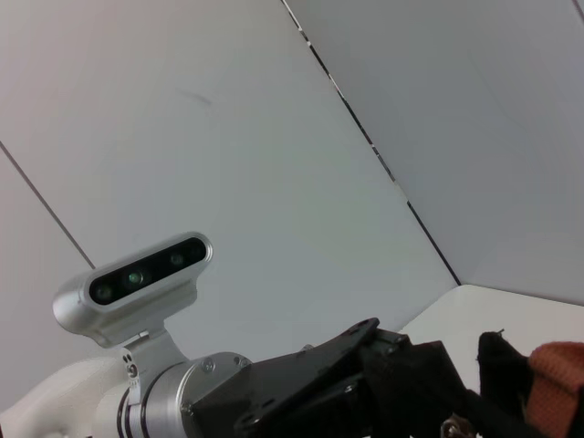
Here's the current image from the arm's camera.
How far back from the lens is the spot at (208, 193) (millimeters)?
751
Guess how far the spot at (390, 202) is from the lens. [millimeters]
825
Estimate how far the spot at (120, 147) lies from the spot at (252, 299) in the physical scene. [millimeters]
270
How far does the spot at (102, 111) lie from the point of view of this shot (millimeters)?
708
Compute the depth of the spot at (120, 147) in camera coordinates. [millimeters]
717
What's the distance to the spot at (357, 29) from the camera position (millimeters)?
688
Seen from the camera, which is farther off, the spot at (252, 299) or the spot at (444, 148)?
spot at (252, 299)
